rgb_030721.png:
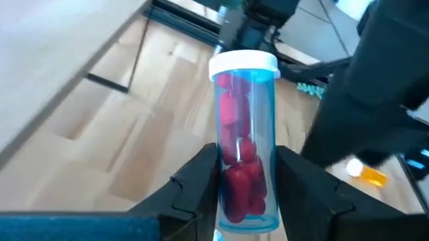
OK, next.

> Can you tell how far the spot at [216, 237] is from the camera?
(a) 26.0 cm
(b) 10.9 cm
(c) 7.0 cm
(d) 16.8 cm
a
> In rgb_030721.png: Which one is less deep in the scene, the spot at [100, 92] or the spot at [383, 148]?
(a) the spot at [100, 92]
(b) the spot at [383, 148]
b
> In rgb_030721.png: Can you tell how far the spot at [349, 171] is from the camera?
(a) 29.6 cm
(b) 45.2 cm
b
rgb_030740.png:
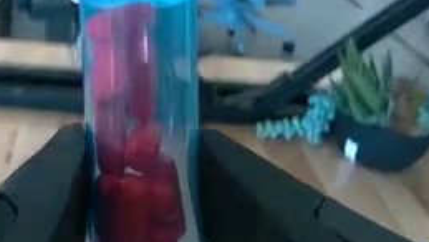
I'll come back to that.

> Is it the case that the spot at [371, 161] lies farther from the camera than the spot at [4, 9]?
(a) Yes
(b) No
b
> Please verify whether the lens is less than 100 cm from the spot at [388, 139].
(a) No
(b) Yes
b
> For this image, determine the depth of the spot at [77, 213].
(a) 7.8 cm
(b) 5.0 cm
a
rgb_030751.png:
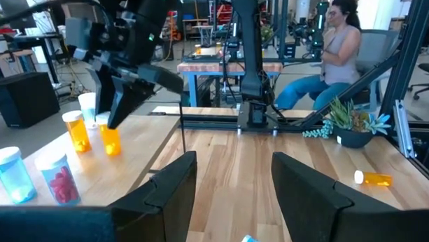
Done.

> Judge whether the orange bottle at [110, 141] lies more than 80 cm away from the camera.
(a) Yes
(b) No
b
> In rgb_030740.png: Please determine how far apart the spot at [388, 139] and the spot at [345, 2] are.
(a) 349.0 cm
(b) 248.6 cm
a
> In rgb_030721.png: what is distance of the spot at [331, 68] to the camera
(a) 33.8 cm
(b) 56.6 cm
b
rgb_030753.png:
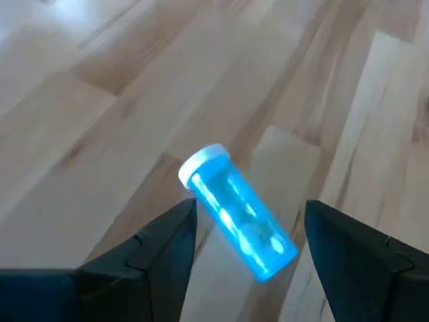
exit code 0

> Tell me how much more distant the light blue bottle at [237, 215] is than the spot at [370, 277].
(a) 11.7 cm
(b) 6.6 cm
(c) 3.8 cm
b
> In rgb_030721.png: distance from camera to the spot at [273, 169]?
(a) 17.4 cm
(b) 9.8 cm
b
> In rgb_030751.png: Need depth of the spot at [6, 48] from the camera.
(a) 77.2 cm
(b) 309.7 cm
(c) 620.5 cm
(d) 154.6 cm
b
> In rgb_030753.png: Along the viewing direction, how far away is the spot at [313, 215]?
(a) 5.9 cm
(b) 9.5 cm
b
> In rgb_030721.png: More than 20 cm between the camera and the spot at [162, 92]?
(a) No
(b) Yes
b
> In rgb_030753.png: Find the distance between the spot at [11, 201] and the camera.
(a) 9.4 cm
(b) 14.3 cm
b
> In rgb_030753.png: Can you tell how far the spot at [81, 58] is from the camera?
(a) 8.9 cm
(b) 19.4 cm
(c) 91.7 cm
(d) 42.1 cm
b
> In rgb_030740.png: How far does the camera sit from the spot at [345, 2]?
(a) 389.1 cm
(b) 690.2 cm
a
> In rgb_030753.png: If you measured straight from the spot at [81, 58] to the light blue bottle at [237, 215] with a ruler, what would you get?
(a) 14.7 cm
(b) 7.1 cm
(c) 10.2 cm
a
